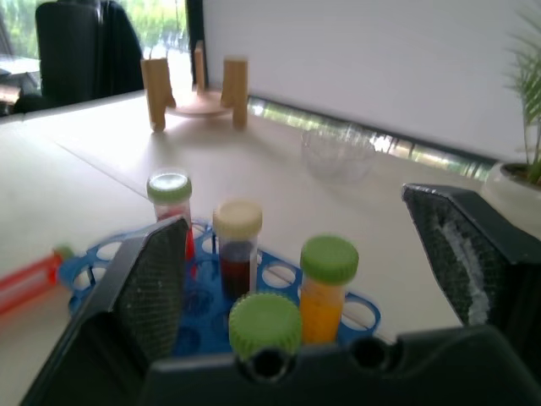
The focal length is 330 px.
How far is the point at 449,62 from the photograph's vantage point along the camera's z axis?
1.930 feet

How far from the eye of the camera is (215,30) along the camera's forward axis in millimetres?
912

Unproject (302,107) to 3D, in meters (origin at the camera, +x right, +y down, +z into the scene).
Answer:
(0.090, -0.243, 0.829)

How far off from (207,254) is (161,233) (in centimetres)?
21.5

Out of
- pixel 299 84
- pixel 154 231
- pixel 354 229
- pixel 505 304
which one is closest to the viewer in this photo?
pixel 505 304

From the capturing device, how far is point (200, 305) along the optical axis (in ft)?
0.81

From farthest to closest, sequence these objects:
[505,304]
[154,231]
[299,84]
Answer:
1. [299,84]
2. [154,231]
3. [505,304]

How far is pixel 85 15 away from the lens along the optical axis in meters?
1.02

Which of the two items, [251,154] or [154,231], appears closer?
[154,231]

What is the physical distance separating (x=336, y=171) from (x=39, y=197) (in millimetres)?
405

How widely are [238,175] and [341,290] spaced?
1.058 ft

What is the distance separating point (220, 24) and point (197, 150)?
51.1 centimetres

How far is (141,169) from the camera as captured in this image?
19.87 inches

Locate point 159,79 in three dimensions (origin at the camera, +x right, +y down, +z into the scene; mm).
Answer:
(-211, -248, 650)

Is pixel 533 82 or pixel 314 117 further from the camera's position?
pixel 314 117

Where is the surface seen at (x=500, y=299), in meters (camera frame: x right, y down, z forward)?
(0.044, 0.018, 0.061)

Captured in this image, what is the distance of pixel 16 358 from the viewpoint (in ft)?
0.77

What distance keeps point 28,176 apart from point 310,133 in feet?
1.41

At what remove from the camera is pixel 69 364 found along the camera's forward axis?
0.184ft

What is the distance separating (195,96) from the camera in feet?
2.46

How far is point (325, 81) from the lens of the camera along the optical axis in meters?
0.76

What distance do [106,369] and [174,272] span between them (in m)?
0.03
